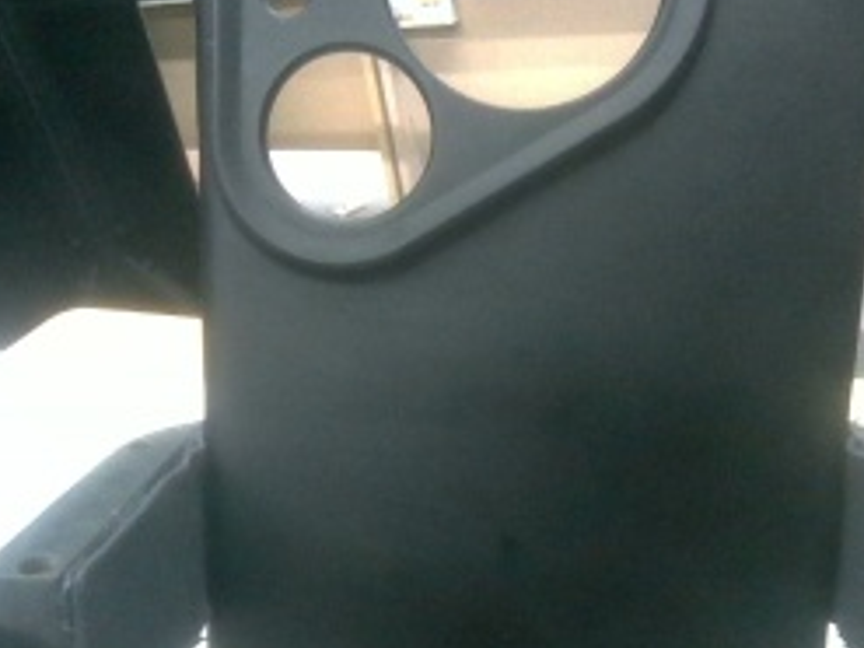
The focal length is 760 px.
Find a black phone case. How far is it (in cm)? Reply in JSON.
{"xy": [533, 362], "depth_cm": 7.7}
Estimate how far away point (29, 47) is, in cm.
129.9
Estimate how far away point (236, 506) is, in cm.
8.4
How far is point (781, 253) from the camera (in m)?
0.07
